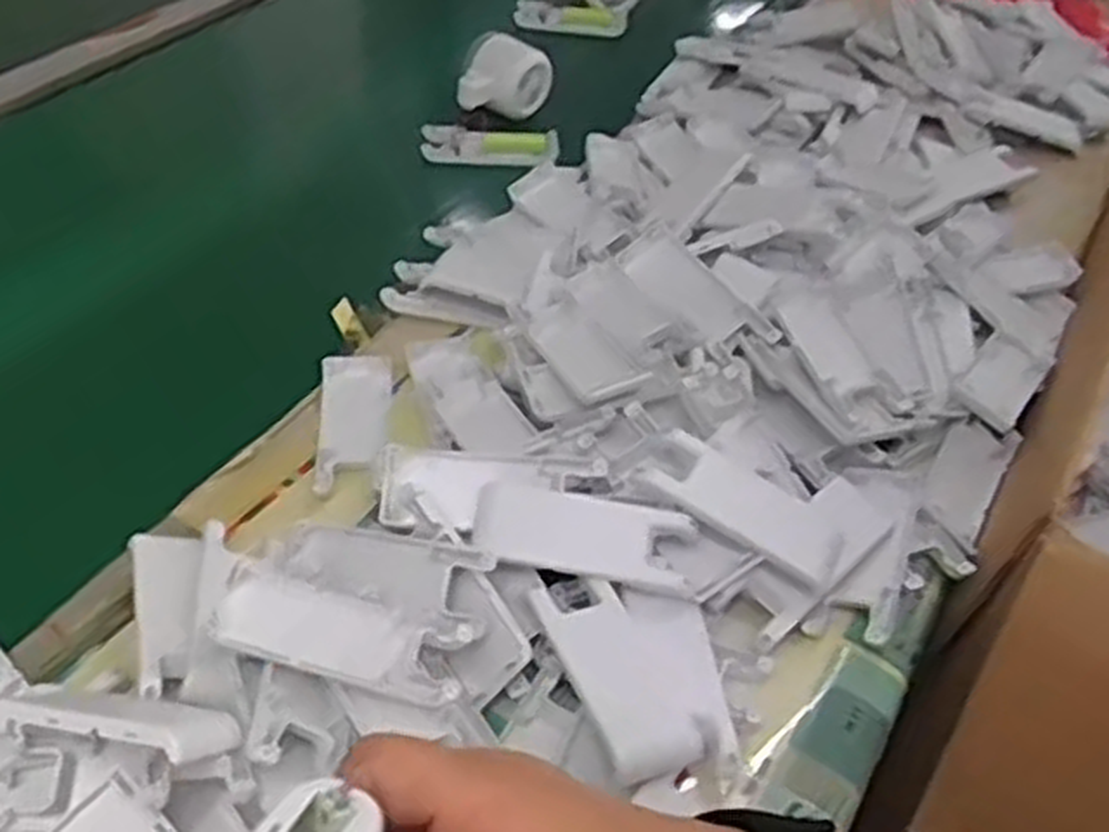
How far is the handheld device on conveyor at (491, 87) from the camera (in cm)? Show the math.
Edge pixels: (420, 134), (556, 134)
True span ~ 10.7 cm
Apparent span = 556 - 420 = 136 px
Focal length ~ 1080 px
Distance from the camera = focal length * true span / apparent span = 1080 * 10.7 / 136 = 85.0 cm
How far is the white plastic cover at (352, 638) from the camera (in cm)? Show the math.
Edge pixels: (216, 614), (460, 689)
True span ~ 10.6 cm
Apparent span = sqrt((460 - 216)**2 + (689 - 614)**2) = 255 px
Distance from the camera = focal length * true span / apparent span = 1080 * 10.6 / 255 = 44.9 cm
